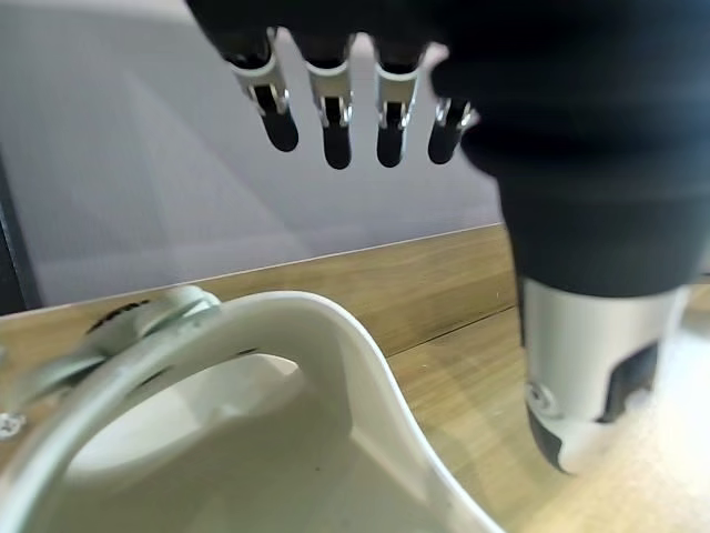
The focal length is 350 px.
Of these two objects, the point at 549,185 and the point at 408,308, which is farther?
the point at 408,308

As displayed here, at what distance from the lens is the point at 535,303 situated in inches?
3.25

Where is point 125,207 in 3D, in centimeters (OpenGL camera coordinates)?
(-27.1, 9.0, -39.6)

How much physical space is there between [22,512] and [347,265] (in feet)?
1.000

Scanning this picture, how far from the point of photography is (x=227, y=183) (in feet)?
1.442

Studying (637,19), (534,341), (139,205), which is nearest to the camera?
(637,19)

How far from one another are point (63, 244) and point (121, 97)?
171 millimetres

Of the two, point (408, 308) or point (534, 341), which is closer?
point (534, 341)

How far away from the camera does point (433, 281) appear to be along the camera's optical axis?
443 mm

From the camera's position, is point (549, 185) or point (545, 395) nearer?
point (549, 185)

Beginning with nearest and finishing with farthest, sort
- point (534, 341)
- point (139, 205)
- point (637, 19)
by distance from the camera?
point (637, 19) < point (534, 341) < point (139, 205)

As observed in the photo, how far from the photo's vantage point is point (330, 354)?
0.589 ft

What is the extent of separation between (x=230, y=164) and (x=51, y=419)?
0.390 m

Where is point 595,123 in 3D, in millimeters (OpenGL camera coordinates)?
(36, 25, -53)

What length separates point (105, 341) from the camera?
5.20 inches

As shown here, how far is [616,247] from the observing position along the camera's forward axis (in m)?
0.064

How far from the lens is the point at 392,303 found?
0.412 m

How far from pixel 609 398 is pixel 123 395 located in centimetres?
14.3

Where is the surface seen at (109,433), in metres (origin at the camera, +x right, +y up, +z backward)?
(-0.140, -0.082, -0.191)

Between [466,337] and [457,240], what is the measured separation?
132 millimetres

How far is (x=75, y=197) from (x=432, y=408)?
439 mm

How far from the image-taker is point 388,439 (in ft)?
0.556

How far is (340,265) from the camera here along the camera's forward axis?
14.36 inches
